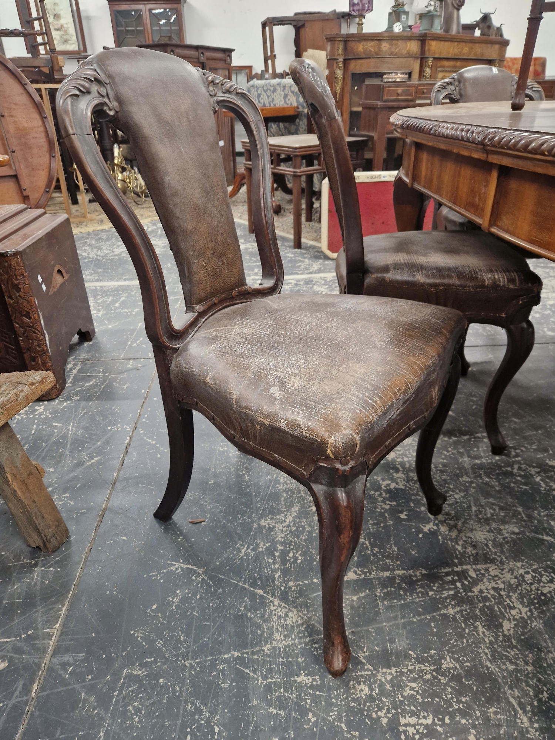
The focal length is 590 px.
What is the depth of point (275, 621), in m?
1.137
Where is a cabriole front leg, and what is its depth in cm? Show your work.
Location: (337, 550)
Edge pixels: (334, 675), (339, 467)
Span in pixels = sqrt((339 - 334)**2 + (675 - 467)**2) = 208 px
Actual span ~ 32.7 cm
Distance = focal length * actual span / span in pixels = 590 * 32.7 / 208 = 92.8 cm
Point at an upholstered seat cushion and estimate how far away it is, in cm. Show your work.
Location: (319, 373)
Edge pixels: (173, 382), (450, 360)
Span in pixels = sqrt((450 - 173)**2 + (382 - 360)**2) = 278 px
Actual span ~ 47.0 cm
Distance = focal length * actual span / span in pixels = 590 * 47.0 / 278 = 99.7 cm
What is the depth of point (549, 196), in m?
0.931
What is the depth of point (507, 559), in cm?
124.6
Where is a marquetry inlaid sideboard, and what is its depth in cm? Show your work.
Location: (399, 57)
Edge pixels: (327, 77), (507, 40)
Span in pixels = sqrt((507 - 327)**2 + (77 - 40)**2) = 184 px
Actual span ~ 123.5 cm
Distance = focal length * actual span / span in pixels = 590 * 123.5 / 184 = 396.0 cm
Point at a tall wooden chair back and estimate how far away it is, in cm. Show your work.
Location: (171, 178)
Edge pixels: (120, 49), (225, 305)
Span in pixels = sqrt((225 - 120)**2 + (305 - 49)**2) = 277 px
Actual span ~ 52.4 cm
Distance = focal length * actual span / span in pixels = 590 * 52.4 / 277 = 111.6 cm
